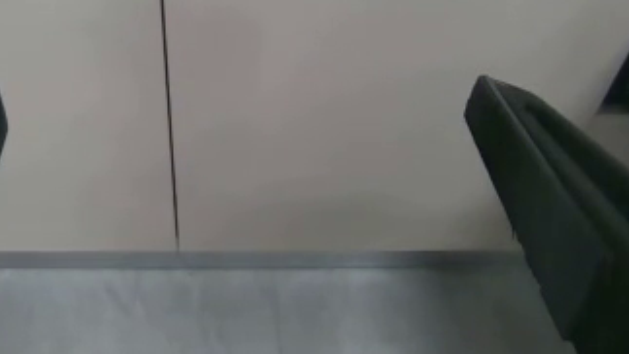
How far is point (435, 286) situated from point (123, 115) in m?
0.529

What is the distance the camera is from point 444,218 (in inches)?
31.30

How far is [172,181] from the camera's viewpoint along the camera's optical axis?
688 millimetres

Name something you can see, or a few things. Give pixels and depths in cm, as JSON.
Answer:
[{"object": "closed cabinet doors", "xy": [351, 4], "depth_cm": 54.9}]

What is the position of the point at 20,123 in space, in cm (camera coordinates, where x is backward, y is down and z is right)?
(-59.3, -5.1, -28.9)

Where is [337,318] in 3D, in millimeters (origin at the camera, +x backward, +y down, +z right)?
(-893, 187, 26)

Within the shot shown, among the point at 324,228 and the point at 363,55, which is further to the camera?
the point at 324,228

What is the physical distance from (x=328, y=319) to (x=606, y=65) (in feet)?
1.510

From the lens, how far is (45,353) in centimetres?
80.0

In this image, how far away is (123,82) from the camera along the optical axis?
1.892 ft

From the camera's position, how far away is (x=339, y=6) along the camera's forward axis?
1.800 feet

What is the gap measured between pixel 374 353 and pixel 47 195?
461 millimetres

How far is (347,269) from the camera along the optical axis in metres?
0.948

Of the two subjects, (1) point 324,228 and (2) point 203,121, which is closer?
(2) point 203,121

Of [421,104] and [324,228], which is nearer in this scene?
[421,104]

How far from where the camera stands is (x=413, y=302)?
925 mm

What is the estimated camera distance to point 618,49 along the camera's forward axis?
628 mm

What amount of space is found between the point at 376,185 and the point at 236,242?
18.3 centimetres
